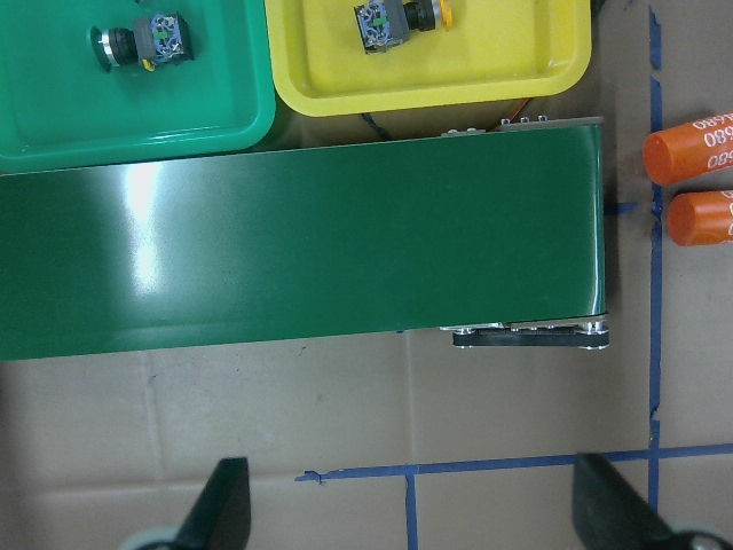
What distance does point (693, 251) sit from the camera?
49.0 cm

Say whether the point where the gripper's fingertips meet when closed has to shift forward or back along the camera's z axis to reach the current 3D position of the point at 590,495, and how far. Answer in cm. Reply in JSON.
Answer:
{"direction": "back", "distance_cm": 2.6}

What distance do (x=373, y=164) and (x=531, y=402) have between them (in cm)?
27.8

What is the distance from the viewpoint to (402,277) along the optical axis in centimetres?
41.8

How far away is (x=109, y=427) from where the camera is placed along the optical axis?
0.516m

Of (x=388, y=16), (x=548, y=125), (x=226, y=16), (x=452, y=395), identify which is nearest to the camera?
(x=548, y=125)

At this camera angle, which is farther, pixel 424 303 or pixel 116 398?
pixel 116 398

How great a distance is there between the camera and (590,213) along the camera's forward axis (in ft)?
1.349

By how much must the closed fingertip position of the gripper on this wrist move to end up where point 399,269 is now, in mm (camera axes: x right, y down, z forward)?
(9, -61, 258)

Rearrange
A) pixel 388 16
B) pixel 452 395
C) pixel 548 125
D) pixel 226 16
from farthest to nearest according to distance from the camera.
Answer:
1. pixel 452 395
2. pixel 226 16
3. pixel 388 16
4. pixel 548 125

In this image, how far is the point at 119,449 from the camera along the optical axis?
1.703 ft

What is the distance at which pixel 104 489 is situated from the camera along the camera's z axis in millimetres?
525

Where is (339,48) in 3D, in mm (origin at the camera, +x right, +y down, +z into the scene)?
(-29, -194, 461)

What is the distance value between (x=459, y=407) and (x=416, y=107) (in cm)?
28.1

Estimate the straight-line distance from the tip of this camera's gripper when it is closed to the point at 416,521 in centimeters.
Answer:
41.6

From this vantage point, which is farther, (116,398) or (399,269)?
(116,398)

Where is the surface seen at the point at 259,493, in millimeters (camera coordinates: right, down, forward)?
(-113, 220, 525)

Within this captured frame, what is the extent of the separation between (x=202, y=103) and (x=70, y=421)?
33.1cm

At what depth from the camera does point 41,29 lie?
458 millimetres

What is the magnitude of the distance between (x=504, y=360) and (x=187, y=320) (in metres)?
0.289

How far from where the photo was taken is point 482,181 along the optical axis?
40.8 cm

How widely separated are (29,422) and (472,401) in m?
0.433

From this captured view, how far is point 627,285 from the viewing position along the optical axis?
494 mm

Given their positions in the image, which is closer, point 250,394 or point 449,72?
point 449,72

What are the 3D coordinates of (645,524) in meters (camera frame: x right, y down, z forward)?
(0.057, 0.053, 0.111)

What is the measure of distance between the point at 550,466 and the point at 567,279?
0.213 meters

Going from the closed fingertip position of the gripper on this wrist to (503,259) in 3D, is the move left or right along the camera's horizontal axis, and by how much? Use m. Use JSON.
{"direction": "right", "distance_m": 0.091}
